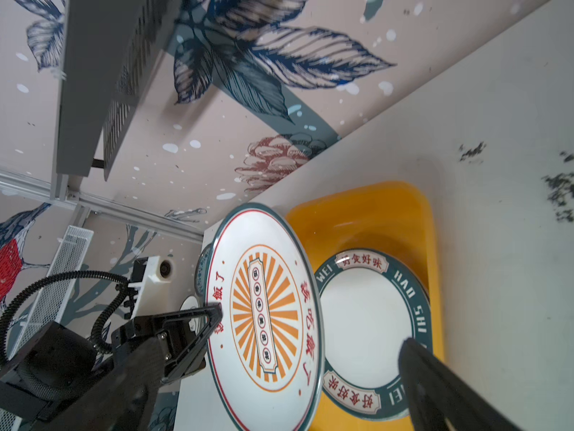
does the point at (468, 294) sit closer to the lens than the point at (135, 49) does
No
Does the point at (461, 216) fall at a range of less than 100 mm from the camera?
No
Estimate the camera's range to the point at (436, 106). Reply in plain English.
356 mm from the camera.
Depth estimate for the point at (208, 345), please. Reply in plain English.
265 mm, roughly.
